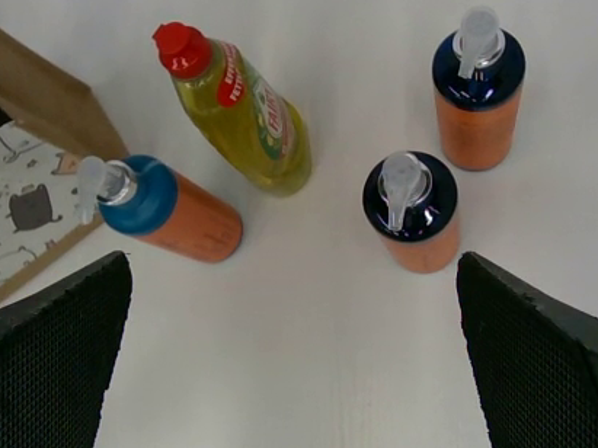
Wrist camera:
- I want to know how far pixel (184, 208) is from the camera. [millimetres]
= 396
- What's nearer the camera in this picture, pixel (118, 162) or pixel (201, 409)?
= pixel (118, 162)
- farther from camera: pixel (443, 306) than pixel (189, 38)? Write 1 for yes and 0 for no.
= 1
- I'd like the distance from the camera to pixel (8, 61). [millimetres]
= 447
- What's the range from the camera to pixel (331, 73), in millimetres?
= 511
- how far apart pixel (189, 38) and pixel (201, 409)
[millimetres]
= 303
